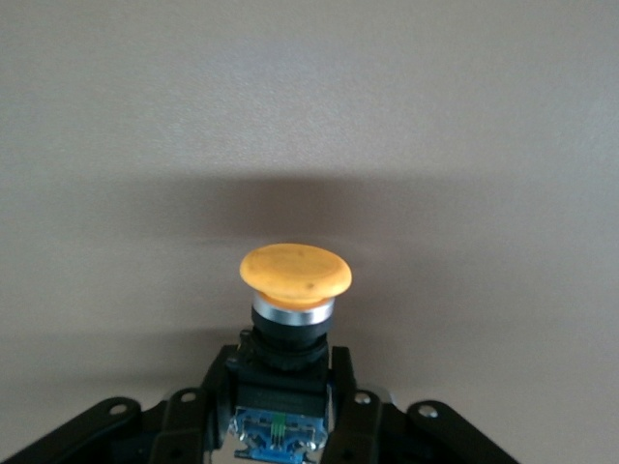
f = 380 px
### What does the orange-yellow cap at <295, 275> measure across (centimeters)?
3.8 cm

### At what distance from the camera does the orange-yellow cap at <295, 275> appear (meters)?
0.128 m

